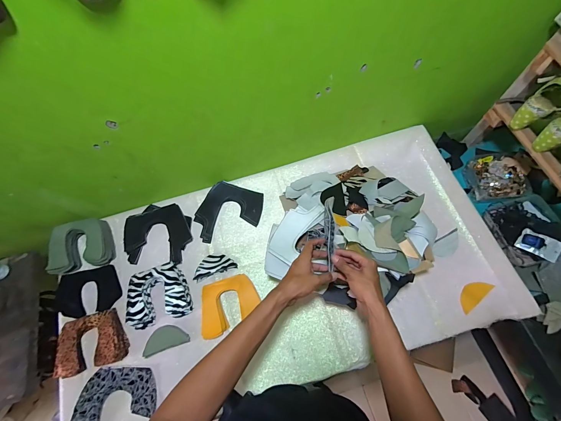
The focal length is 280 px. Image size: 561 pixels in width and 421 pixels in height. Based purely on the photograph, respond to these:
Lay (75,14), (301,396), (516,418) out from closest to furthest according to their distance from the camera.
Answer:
(75,14) < (301,396) < (516,418)

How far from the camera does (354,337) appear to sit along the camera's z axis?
2.324 feet

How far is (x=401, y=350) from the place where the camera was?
1.474ft

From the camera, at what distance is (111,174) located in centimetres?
68.9

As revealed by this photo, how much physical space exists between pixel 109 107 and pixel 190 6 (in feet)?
0.802

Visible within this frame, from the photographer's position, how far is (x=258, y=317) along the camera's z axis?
1.534 feet

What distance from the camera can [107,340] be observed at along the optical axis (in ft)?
2.299

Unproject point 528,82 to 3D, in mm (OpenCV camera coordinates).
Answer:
(688, -356, 775)

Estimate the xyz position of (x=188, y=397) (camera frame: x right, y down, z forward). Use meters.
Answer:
(-0.127, 0.258, 0.385)

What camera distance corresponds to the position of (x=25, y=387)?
0.683 meters

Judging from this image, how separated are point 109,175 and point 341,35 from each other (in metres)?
0.617

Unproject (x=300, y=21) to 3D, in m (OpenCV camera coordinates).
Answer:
(0.036, -0.333, 0.492)

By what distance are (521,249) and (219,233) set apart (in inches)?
36.04

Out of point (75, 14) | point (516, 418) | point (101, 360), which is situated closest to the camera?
point (75, 14)

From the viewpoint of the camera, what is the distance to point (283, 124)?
2.438 ft

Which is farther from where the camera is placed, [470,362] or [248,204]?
[470,362]

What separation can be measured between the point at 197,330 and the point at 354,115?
70.8 centimetres

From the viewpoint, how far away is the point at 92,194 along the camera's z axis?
2.495 ft

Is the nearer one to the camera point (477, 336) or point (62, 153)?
point (62, 153)

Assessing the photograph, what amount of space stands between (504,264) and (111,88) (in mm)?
1001

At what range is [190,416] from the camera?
37.4 cm

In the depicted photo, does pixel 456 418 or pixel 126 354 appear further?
pixel 456 418

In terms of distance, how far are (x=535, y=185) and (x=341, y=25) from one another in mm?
917
